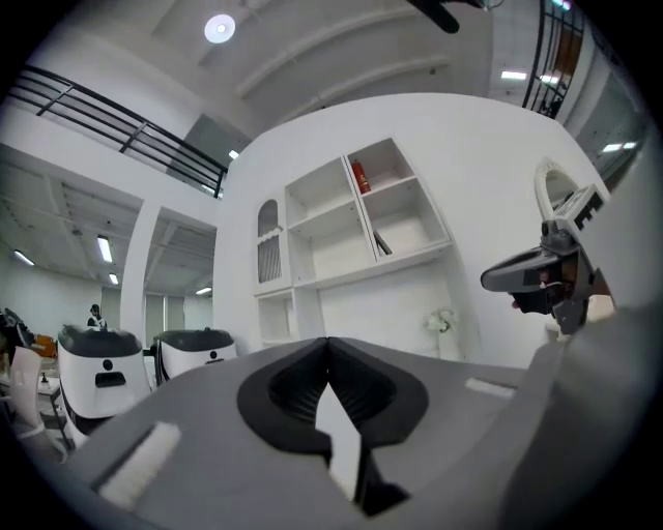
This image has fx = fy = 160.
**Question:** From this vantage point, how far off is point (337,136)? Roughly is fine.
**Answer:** approximately 46 in

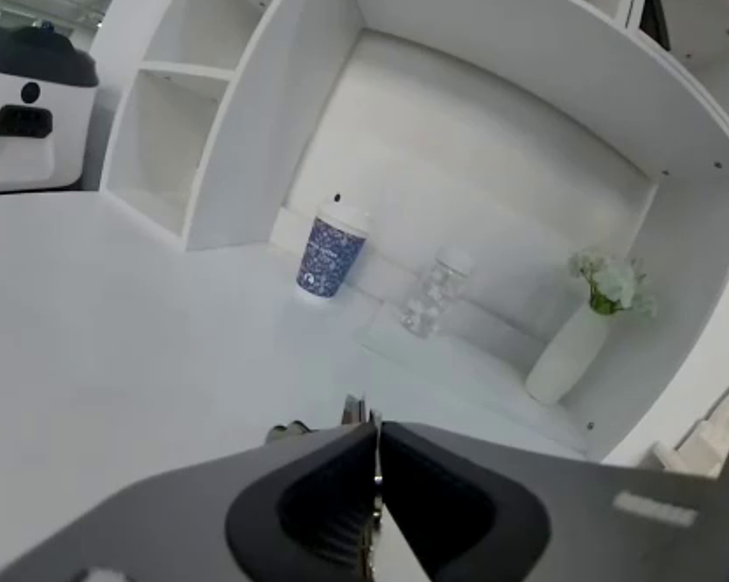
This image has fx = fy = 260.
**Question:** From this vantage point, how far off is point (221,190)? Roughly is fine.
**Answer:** approximately 14 in

